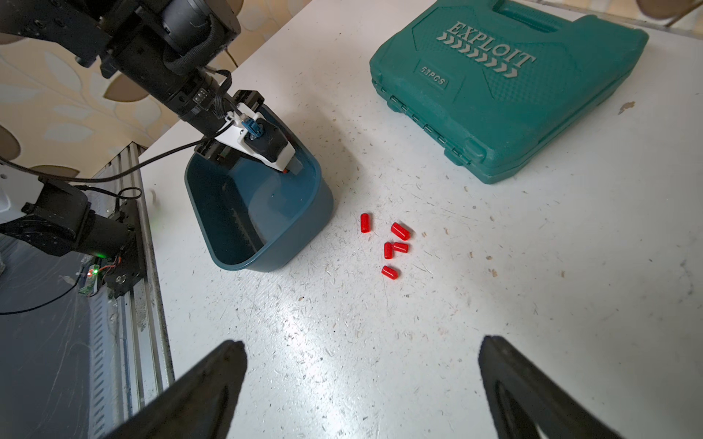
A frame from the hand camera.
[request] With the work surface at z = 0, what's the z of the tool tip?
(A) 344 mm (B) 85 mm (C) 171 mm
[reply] C
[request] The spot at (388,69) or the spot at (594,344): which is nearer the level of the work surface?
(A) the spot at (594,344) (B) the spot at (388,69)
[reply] A
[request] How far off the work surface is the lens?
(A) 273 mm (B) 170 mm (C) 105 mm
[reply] A
